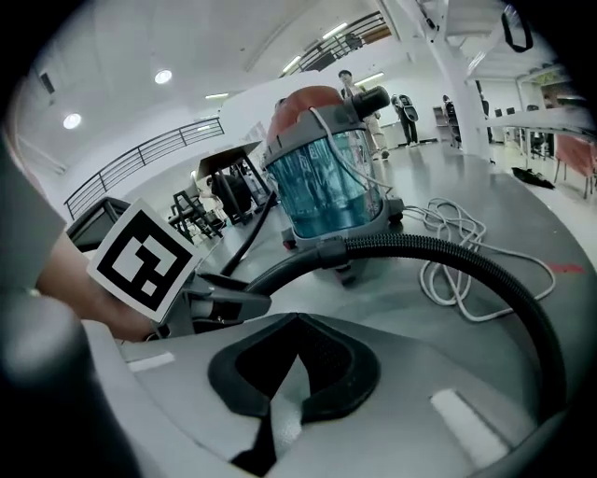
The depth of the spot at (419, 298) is 21.3cm.
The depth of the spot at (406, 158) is 143.3cm.
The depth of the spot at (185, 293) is 9.8cm.
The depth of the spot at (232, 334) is 6.4cm.
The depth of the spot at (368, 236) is 19.8cm.
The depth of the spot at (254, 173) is 145.4cm.
